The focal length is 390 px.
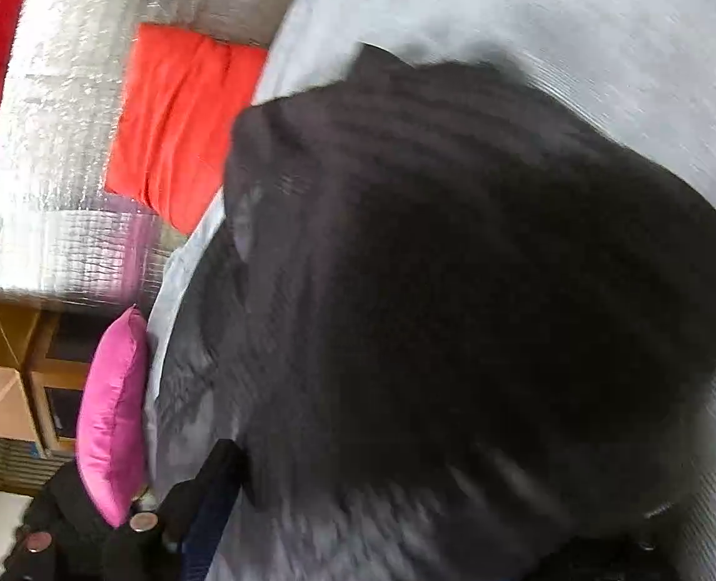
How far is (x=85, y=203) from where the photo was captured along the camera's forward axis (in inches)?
30.58

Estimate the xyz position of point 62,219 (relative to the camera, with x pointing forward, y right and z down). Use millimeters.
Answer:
(765, -750, -214)

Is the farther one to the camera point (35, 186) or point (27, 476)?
point (27, 476)

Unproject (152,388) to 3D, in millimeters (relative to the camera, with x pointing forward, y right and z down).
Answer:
(580, -354, 162)

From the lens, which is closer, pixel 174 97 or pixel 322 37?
pixel 322 37

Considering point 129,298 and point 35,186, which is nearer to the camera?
point 35,186

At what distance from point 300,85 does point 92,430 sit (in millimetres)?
647

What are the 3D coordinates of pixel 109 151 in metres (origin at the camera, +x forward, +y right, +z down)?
(0.734, -0.578, -0.355)

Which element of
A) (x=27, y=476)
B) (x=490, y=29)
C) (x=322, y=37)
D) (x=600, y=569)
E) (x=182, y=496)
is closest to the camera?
(x=600, y=569)

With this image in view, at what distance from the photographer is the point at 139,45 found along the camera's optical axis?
58.9cm

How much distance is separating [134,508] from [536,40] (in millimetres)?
1024

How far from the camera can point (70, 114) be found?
2.063 ft

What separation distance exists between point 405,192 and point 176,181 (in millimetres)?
697

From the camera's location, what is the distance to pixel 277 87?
413mm

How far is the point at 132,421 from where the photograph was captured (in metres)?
0.579

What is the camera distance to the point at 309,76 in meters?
0.309

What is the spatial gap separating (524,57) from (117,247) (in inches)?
41.41

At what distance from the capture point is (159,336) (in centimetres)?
58.6

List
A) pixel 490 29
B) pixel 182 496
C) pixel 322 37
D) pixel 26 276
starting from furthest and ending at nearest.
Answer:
pixel 26 276 → pixel 322 37 → pixel 490 29 → pixel 182 496

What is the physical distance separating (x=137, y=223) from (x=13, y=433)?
85.3cm

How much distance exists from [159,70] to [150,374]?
59.1 cm

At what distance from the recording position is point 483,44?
0.129m

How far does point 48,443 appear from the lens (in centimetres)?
88.4
